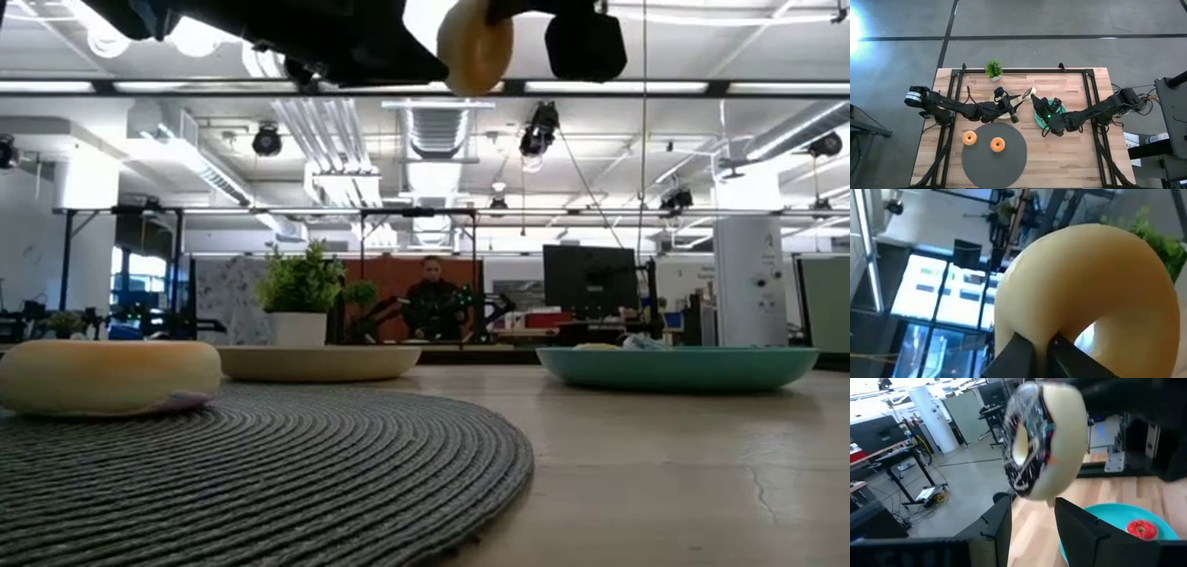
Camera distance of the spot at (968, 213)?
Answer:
4.86 m
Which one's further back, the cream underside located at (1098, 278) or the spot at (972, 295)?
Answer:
The spot at (972, 295)
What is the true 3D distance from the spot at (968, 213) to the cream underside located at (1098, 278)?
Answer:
4.91 m
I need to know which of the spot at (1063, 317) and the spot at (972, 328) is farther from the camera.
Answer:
The spot at (972, 328)
